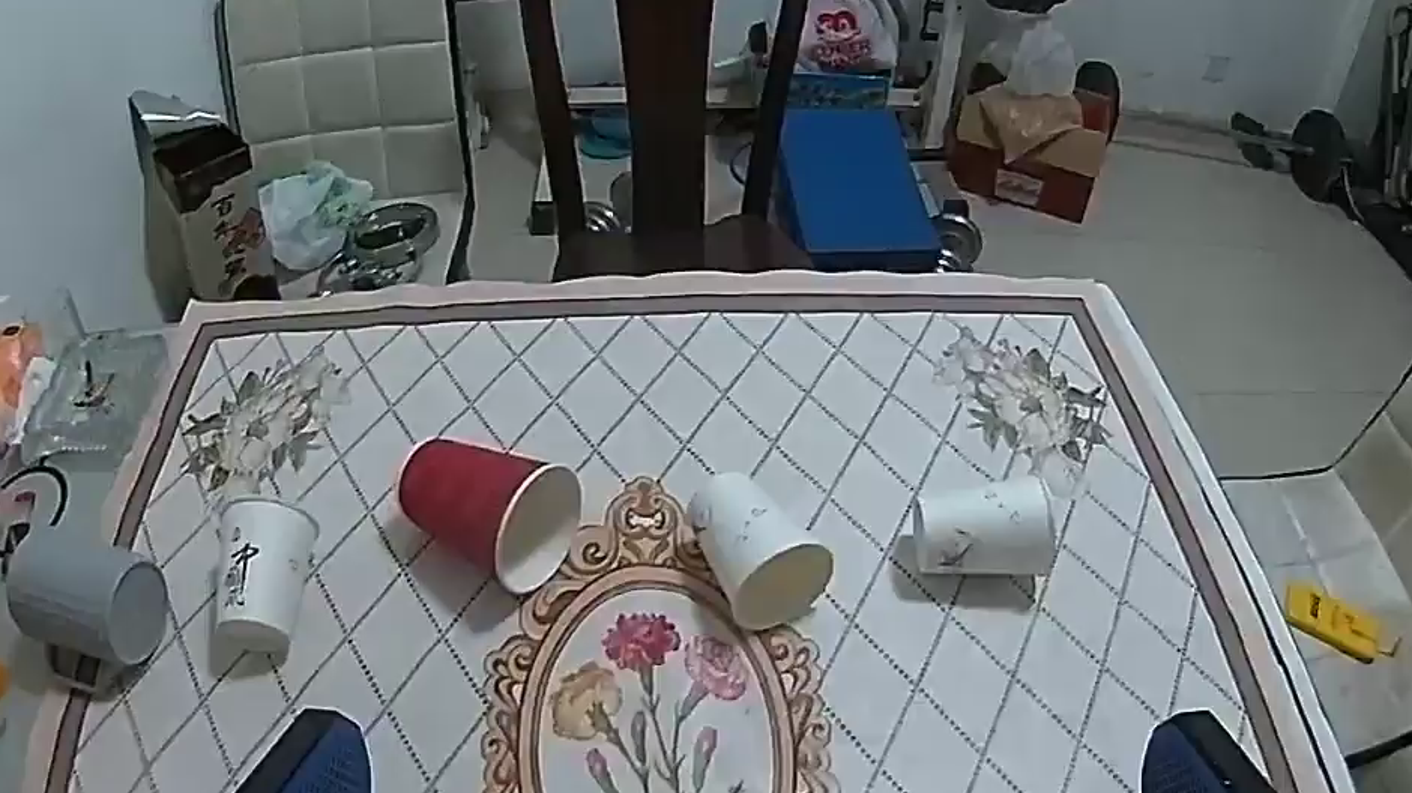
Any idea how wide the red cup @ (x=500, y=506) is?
About 7.7 cm.
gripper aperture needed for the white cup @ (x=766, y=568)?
About 6.1 cm.
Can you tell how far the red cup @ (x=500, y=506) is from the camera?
About 56.7 cm.
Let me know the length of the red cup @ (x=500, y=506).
About 12.7 cm.
